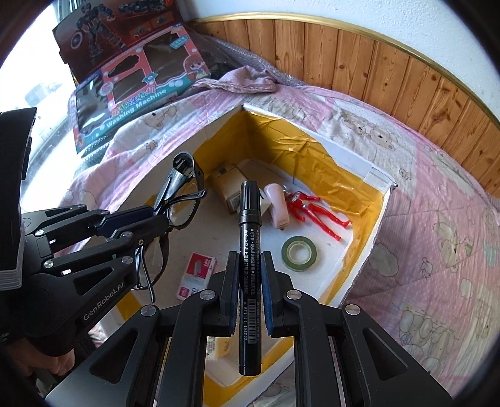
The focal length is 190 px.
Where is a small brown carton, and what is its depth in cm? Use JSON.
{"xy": [227, 188], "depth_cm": 26.6}
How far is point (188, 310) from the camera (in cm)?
6.8
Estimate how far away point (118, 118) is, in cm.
42.3
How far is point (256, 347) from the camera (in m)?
0.091
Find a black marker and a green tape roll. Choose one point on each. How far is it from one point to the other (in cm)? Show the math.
Black marker: at (249, 207), depth ≈ 13.3 cm
Green tape roll: at (299, 253), depth ≈ 25.1 cm
Gap across the image ≈ 9.3 cm
Depth gap = 25.1 - 13.3 = 11.8 cm
Total distance = √(gap across the image² + depth gap²) = √(9.3² + 11.8²) = 15.0 cm
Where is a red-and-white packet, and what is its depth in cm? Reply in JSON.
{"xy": [197, 275], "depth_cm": 24.0}
